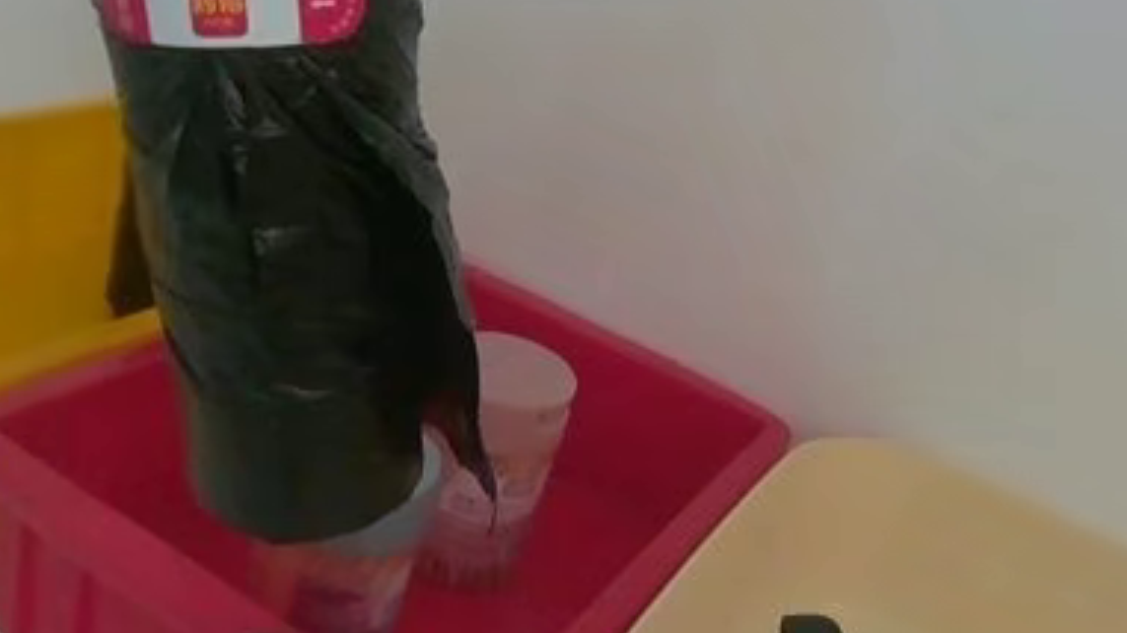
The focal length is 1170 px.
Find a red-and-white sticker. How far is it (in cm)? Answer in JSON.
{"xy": [170, 7], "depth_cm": 14.9}
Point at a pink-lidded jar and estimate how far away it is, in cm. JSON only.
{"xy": [477, 533], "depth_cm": 39.8}
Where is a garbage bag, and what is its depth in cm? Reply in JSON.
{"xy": [288, 193], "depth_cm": 16.1}
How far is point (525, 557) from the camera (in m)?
0.432
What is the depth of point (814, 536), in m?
0.437
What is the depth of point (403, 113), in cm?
16.6
